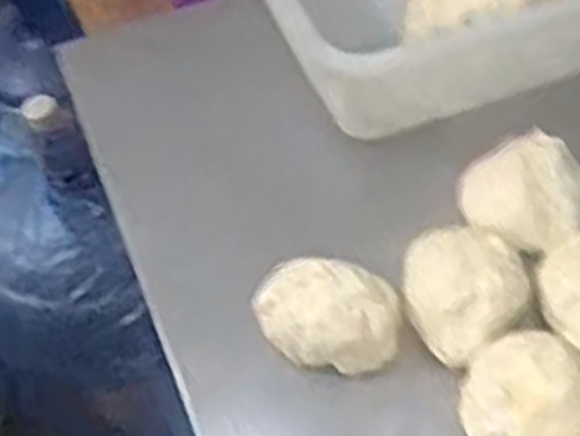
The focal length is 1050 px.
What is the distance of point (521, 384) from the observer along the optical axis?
0.509m

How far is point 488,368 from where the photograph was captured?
531 millimetres

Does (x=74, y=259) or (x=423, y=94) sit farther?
(x=74, y=259)

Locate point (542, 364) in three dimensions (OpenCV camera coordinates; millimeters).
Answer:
(124, 72, 510)

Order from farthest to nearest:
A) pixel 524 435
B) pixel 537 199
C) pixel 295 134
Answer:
pixel 295 134 → pixel 537 199 → pixel 524 435

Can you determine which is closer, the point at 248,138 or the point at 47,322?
the point at 248,138

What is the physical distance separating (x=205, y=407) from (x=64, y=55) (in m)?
0.266

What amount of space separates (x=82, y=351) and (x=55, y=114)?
0.256m

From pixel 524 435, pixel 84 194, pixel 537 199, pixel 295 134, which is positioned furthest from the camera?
pixel 84 194

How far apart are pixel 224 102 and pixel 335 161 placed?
86 millimetres

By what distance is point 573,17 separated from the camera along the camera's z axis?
605 millimetres

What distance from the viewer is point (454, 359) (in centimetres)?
55.0

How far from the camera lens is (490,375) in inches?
20.67

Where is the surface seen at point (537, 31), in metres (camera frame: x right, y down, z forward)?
(0.143, -0.108, 0.597)

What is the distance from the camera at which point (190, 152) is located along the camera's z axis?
2.358 feet

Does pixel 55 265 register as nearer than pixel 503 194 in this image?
No

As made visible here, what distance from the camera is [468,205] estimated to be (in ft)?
2.006

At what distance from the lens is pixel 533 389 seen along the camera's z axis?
50.7 centimetres

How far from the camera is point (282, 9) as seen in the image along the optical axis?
59.5 centimetres

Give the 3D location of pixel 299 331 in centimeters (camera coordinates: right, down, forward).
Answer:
(0.5, 5.8, 54.5)

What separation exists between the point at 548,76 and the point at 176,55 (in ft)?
0.812

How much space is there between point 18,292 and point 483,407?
2.355ft

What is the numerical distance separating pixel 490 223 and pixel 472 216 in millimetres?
14
